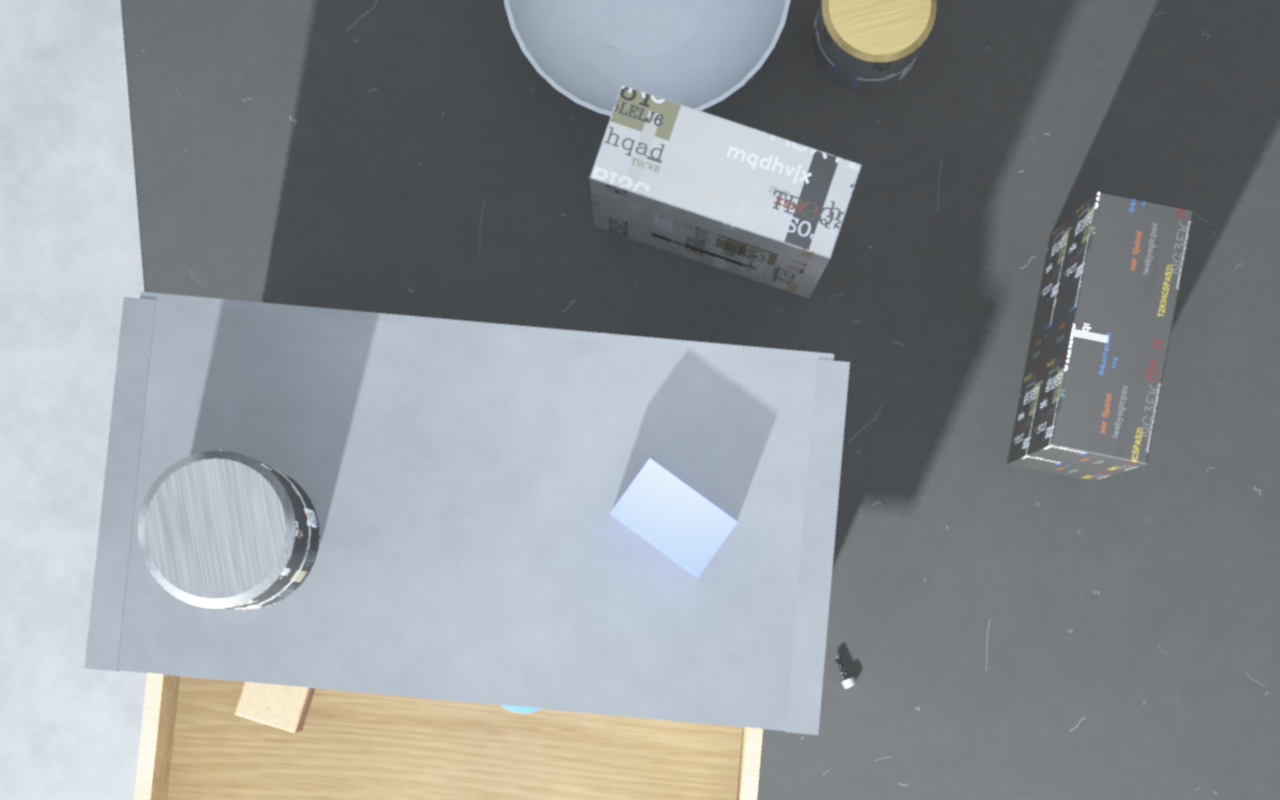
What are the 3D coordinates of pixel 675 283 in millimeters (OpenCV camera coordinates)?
(24, -79, 1884)

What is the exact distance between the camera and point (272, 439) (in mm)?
1414

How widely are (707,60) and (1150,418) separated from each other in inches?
16.21

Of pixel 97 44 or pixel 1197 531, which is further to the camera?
pixel 97 44

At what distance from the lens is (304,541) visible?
52.85 inches

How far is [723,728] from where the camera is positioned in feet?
4.880

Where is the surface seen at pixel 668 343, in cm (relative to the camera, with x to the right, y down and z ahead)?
(1.5, -2.9, 141.8)

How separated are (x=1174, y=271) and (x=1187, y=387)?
21.2 centimetres

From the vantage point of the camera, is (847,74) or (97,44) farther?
(97,44)

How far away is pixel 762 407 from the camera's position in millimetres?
1415

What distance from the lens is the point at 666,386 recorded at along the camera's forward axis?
4.647 feet

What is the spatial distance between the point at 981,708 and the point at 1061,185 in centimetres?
35.9

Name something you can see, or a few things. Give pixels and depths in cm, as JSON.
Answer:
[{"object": "bolt", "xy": [848, 679], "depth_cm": 185.3}, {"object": "block", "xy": [673, 518], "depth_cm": 139.0}]

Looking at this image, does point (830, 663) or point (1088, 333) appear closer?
point (1088, 333)

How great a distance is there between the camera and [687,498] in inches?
54.75

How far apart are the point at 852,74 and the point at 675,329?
0.209 m

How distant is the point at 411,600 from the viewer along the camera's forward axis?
1407 mm

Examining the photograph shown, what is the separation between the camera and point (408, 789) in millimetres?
1485
